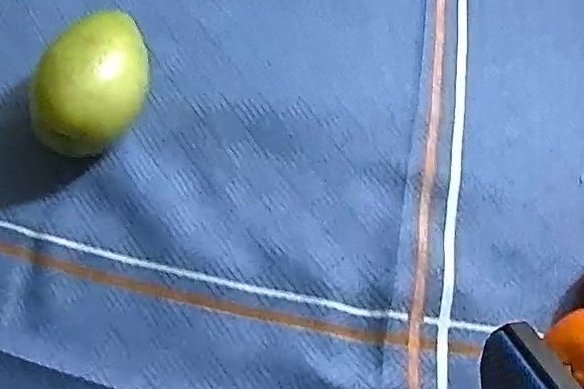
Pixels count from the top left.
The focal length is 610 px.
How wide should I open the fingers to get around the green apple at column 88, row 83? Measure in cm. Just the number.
3.9
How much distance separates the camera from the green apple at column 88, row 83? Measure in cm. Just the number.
18.9
